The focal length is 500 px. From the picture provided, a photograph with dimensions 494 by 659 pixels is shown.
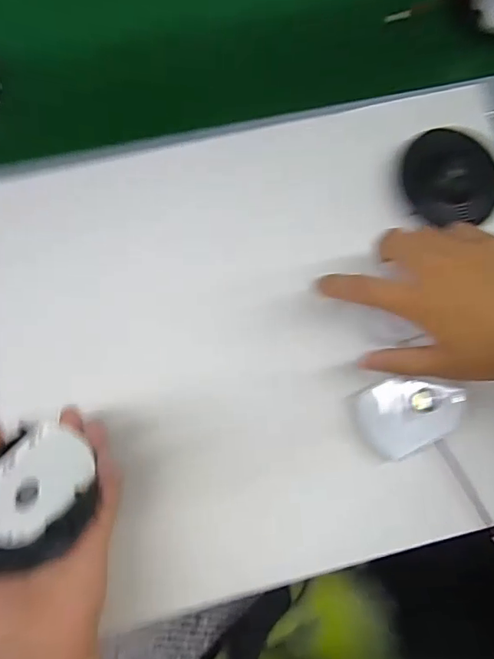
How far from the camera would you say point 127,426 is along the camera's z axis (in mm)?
421

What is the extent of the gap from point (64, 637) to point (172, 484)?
137mm

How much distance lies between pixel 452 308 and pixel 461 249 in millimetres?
39

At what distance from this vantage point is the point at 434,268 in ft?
1.100

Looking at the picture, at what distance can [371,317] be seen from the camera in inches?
16.21

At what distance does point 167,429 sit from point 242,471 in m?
0.073

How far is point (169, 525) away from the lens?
0.413 metres

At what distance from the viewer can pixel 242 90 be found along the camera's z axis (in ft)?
2.344

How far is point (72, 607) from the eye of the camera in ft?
1.036

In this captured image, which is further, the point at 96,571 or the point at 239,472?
the point at 239,472

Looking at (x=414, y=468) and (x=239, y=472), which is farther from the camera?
(x=239, y=472)

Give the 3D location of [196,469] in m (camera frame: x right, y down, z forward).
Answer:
(-0.042, 0.119, 0.427)

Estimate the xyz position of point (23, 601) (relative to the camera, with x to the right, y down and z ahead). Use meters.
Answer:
(-0.135, 0.166, 0.312)

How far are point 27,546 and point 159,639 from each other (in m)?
0.271

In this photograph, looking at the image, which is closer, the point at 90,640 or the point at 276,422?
the point at 90,640

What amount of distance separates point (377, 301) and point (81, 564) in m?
0.265

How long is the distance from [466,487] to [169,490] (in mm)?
238

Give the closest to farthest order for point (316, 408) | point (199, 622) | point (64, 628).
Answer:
point (64, 628) → point (316, 408) → point (199, 622)

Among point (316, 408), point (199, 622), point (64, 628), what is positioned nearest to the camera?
point (64, 628)

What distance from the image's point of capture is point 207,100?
733 millimetres

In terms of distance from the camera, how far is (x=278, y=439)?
430 mm

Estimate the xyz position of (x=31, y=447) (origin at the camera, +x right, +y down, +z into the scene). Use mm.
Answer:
(-150, 83, 360)

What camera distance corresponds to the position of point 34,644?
0.304 meters
